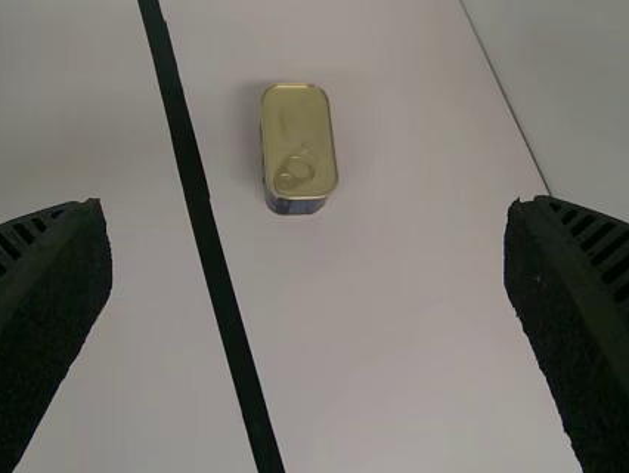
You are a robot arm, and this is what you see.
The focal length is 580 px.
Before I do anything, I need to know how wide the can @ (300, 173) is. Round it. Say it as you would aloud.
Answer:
five centimetres
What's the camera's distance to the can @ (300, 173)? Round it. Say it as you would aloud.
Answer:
forty-five centimetres
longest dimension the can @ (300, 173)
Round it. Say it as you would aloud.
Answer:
eleven centimetres
